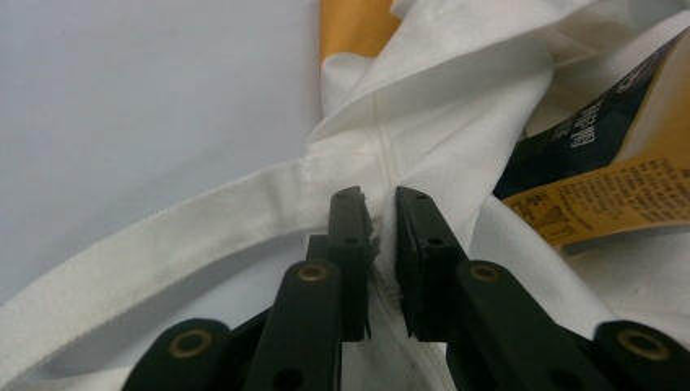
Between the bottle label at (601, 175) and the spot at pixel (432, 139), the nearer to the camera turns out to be the bottle label at (601, 175).
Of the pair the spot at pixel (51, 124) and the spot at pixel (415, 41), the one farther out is the spot at pixel (51, 124).
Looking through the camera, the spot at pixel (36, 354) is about 11.2 centimeters away.
